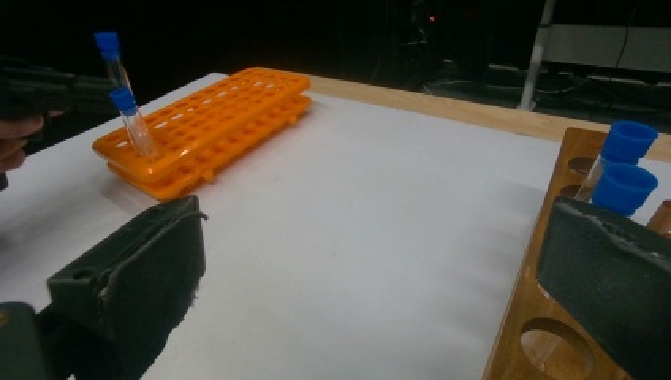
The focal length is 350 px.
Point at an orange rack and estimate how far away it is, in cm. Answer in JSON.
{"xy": [208, 129], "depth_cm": 37.6}
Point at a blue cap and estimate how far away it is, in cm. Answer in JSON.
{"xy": [625, 186], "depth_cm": 12.2}
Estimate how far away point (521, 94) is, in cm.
176.2
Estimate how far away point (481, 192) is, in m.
0.312
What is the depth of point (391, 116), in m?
0.443
